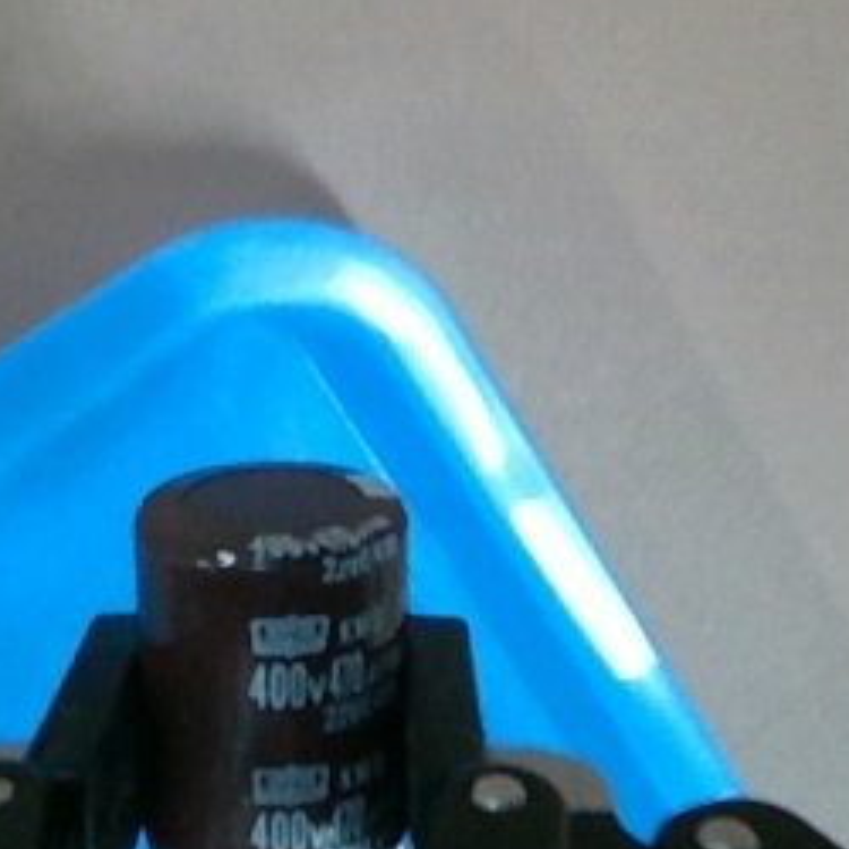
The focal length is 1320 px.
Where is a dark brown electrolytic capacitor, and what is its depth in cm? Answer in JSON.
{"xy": [266, 565], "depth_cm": 12.8}
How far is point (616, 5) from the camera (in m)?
0.244
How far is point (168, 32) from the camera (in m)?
0.225
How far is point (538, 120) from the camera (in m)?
0.244
